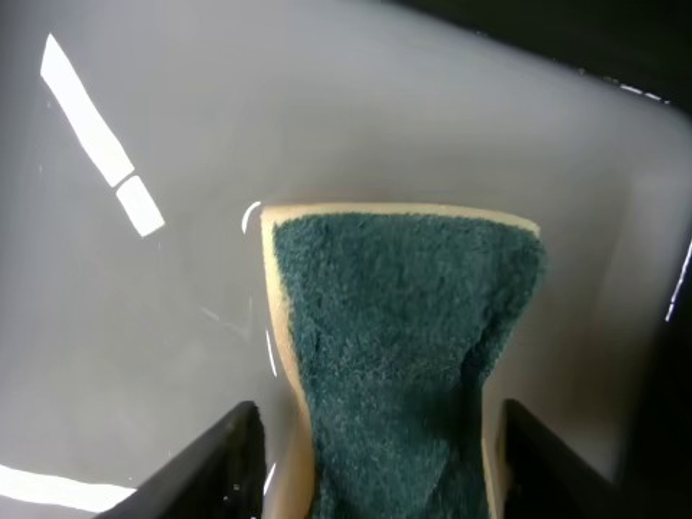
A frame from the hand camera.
**Question:** Not the pixel distance, the real one: how far is the spot at (352,460) from the spot at (198,499)?
**Answer:** 2.3 centimetres.

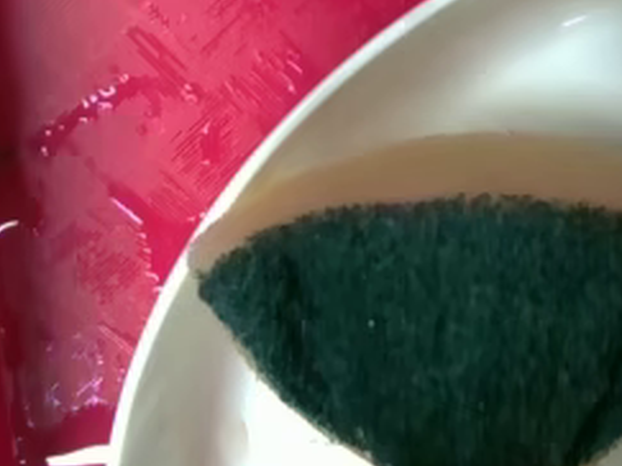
**Question:** Not the pixel distance, the real one: how far is the spot at (449,98) from the spot at (208,19)?
A) 3.3 centimetres
B) 5.8 centimetres
**Answer:** A

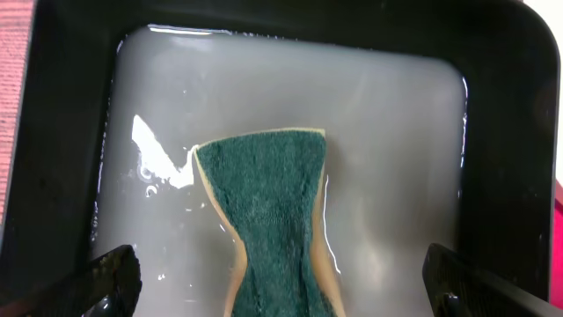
**Question:** Not the pixel distance, the real one: how far is the spot at (175,219) from the spot at (318,93)?
A) 9.1 centimetres
B) 4.1 centimetres
C) 20.0 centimetres
D) 43.9 centimetres
**Answer:** A

